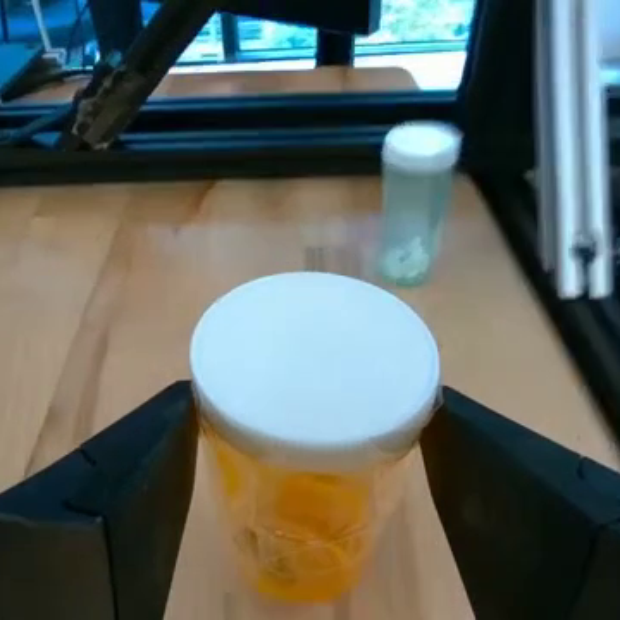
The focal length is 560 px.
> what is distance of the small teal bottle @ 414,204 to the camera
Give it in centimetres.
21.6 cm
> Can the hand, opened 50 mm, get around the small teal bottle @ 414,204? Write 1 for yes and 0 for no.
1
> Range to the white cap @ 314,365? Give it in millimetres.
98 mm
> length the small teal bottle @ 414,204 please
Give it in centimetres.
6.7 cm
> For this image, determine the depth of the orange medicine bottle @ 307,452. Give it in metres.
0.089 m
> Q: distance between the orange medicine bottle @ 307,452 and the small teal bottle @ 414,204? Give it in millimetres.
152 mm
